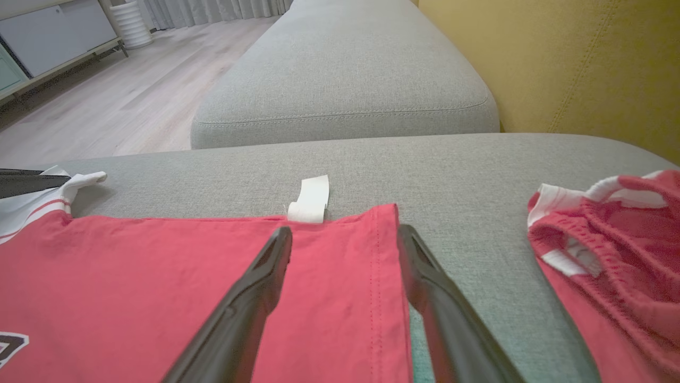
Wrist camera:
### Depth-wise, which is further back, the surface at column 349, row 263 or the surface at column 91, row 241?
surface at column 91, row 241

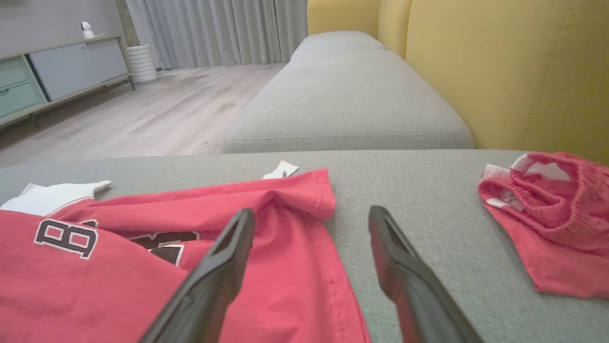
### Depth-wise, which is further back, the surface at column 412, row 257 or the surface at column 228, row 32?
surface at column 228, row 32

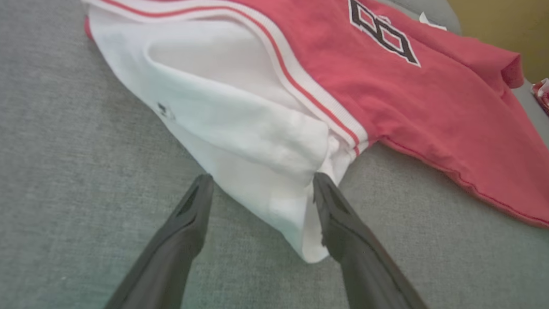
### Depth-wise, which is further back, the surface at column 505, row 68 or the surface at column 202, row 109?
surface at column 505, row 68

